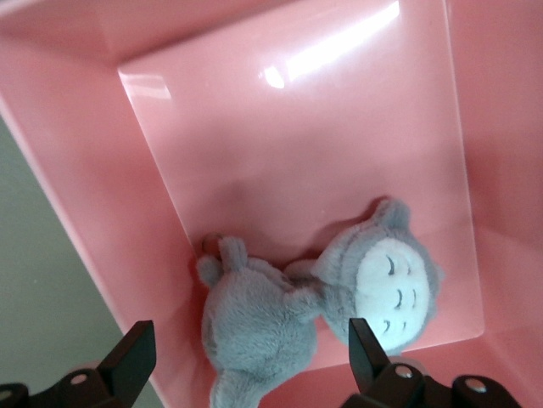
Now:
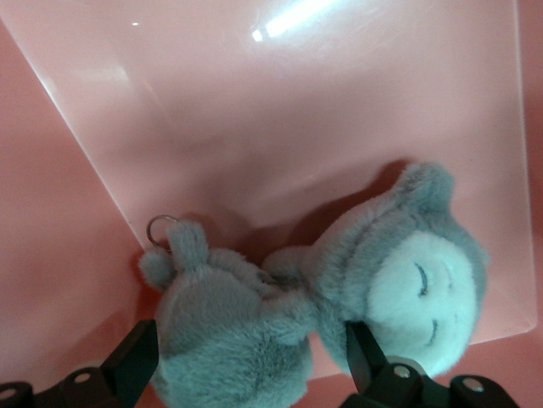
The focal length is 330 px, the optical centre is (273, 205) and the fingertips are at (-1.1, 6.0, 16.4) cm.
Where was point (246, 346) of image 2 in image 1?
[272, 321]
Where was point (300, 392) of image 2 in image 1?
[307, 360]
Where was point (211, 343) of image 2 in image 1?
[249, 318]
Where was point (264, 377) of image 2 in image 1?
[284, 344]
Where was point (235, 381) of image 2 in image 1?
[264, 345]
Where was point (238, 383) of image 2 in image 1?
[266, 347]
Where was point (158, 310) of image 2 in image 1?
[209, 298]
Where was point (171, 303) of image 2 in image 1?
[222, 291]
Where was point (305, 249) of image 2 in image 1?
[314, 260]
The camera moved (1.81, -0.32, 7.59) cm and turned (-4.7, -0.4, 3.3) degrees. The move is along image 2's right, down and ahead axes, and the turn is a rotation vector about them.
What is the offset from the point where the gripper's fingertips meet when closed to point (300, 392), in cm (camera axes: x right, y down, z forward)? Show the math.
Same point in image 1: (307, 360)
Lens distortion: small
With the camera's turn undone = (307, 360) rotated by (4.7, 0.4, -3.3) degrees = (316, 326)
Disparity in y = 326 - 392 = -66 px
Pixels from centre = 326 - 205 = 121 px
Depth = (focal length · move down - pixels from centre · move ahead) / disparity = (330 · (-0.32) - 121 · 7.59) / (-66) = (-105.6 - 918.39) / (-66) = -1023.99 / (-66) = 15.5 cm
Right of the camera = (x - centre x) · depth / focal length = (300 - 273) · 15.5 / 330 = 1.3 cm
Down from the camera = (y - centre y) · depth / focal length = (392 - 205) · 15.5 / 330 = 8.8 cm
From the fingertips = (right, down, depth) - fingertips = (1.3, 8.8, 15.5) - (-1.1, 6.0, 16.4) = (2.4, 2.8, -0.9) cm
Between the fingers? no
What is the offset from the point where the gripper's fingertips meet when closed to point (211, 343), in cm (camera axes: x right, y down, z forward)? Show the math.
Same point in image 1: (249, 318)
Lens distortion: small
With the camera's turn undone = (249, 318) rotated by (4.7, 0.4, -3.3) degrees = (257, 290)
Disparity in y = 290 - 343 = -53 px
Pixels from centre = 290 - 205 = 85 px
Depth = (focal length · move down - pixels from centre · move ahead) / disparity = (330 · (-0.32) - 85 · 7.59) / (-53) = (-105.6 - 645.15) / (-53) = -750.75 / (-53) = 14.2 cm
Right of the camera = (x - centre x) · depth / focal length = (211 - 273) · 14.2 / 330 = -2.7 cm
Down from the camera = (y - centre y) · depth / focal length = (343 - 205) · 14.2 / 330 = 5.9 cm
From the fingertips = (right, down, depth) - fingertips = (-2.7, 5.9, 14.2) - (-1.1, 6.0, 16.4) = (-1.6, -0.1, -2.2) cm
Between the fingers? yes
